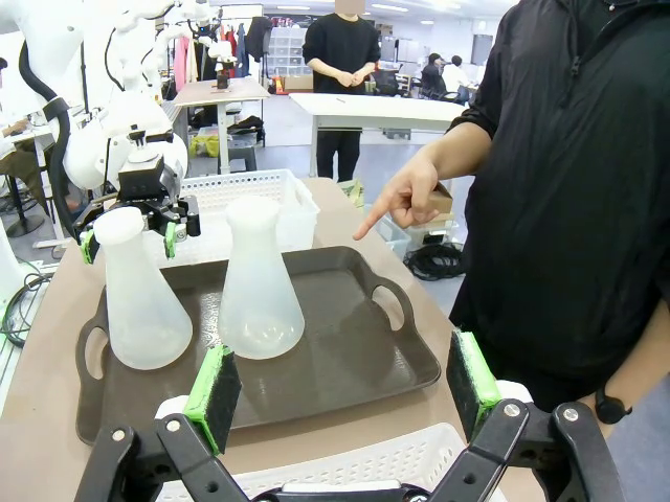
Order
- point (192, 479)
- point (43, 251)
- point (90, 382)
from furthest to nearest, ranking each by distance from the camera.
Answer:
point (43, 251)
point (90, 382)
point (192, 479)

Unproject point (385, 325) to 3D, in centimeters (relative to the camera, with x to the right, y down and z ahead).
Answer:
(7.7, 8.5, 50.6)

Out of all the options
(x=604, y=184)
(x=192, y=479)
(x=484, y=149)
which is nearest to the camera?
(x=192, y=479)

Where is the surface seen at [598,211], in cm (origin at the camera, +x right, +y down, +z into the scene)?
(29.3, -5.5, 34.0)

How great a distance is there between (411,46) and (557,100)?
6.38 m

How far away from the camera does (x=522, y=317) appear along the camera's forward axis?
47.4 cm

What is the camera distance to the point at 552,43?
357 millimetres

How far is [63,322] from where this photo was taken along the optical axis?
20.26 inches

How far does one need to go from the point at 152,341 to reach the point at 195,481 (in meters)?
0.40

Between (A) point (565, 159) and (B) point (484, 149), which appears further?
(B) point (484, 149)

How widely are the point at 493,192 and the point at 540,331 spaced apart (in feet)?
0.65

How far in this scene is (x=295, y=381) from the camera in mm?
421

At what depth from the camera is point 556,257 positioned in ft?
1.32

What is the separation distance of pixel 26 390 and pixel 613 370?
79.0 centimetres

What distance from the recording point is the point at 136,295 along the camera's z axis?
15.73 inches

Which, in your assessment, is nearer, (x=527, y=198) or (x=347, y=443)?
(x=347, y=443)

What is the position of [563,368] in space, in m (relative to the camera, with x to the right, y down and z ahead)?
(0.315, 0.142, 0.431)

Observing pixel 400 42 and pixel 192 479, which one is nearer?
pixel 192 479

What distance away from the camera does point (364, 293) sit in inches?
23.00

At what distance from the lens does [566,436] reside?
0.07 m

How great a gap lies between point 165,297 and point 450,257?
193.0 centimetres

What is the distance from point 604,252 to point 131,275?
0.53 m

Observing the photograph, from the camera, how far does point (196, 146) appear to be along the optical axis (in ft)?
13.06
